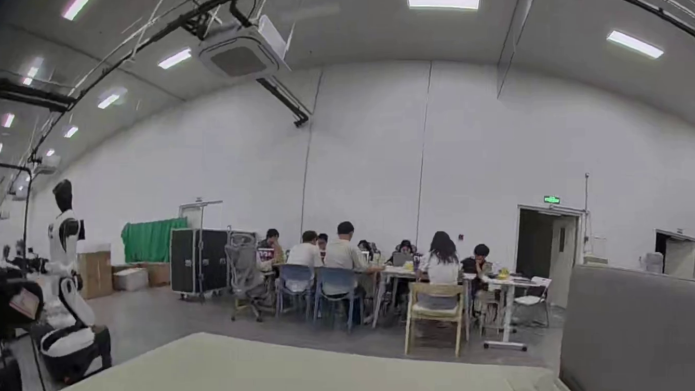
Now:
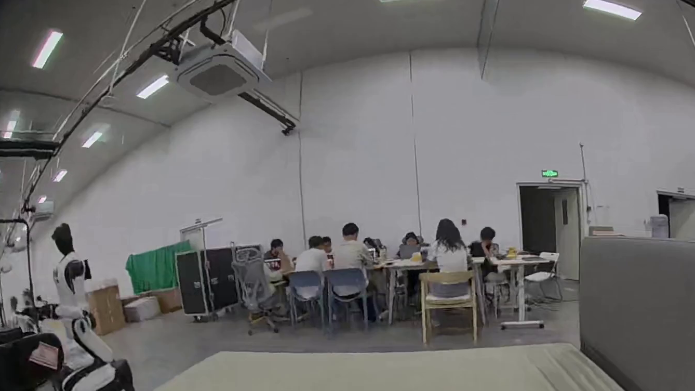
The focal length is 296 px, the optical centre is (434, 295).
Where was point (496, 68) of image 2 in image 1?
[513, 90]
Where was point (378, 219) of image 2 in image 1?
[375, 222]
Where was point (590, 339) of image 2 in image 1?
[570, 367]
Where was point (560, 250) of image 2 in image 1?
[553, 276]
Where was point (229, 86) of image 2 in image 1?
[249, 70]
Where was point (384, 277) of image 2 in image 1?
[373, 282]
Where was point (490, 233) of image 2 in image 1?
[484, 250]
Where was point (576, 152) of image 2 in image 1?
[580, 182]
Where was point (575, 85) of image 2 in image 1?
[588, 115]
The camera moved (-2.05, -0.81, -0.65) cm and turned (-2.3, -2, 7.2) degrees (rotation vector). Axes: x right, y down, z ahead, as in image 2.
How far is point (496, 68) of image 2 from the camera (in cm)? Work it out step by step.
In image 1: (513, 90)
Lens distortion: too large to triangulate
Depth ≈ 531.0 cm
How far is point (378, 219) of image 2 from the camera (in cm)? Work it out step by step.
In image 1: (375, 222)
Lens distortion: small
With the camera's turn undone = (375, 222) rotated by (2.3, 2, -7.2) degrees = (376, 217)
Parallax in x = 376 - 378 = -2 px, too small to triangulate
Depth ≈ 600.7 cm
